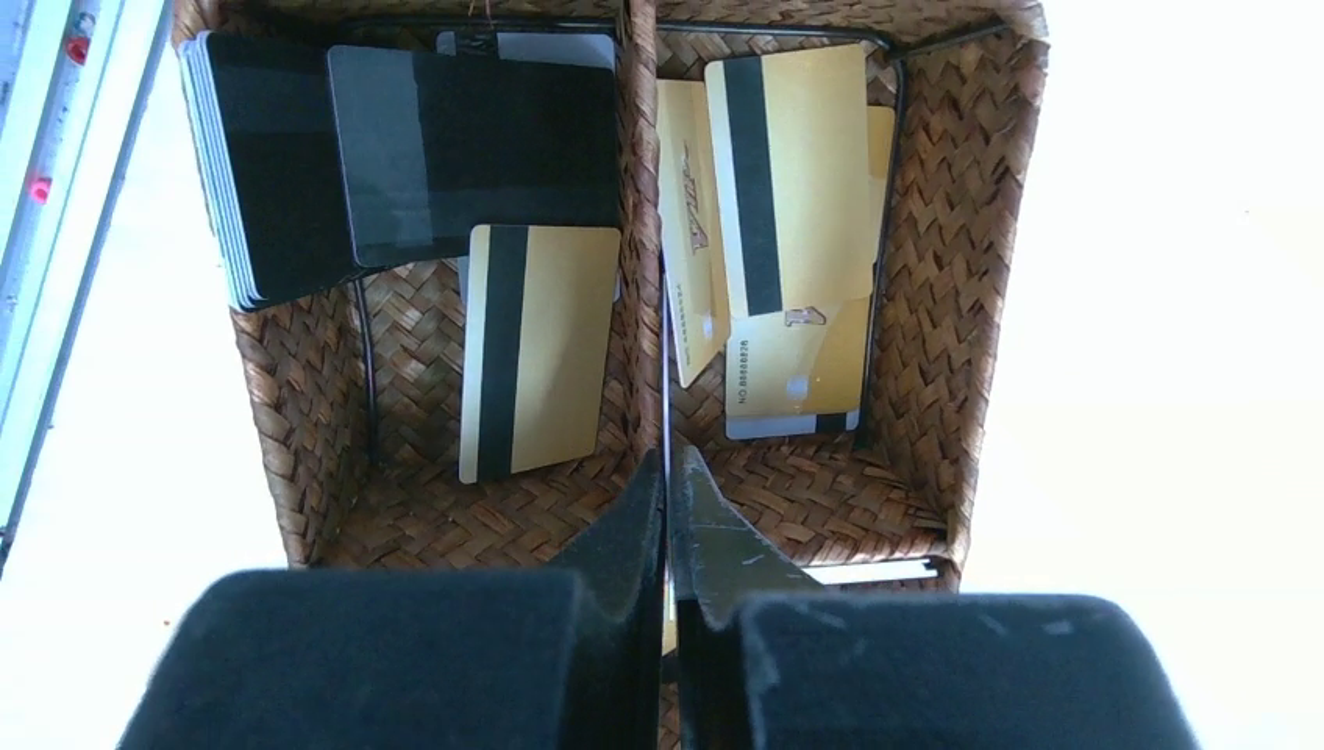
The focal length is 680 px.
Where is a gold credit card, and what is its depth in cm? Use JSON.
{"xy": [539, 266], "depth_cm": 21.2}
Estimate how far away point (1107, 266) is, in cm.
26.7
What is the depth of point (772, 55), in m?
0.219
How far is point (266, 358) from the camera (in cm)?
15.8
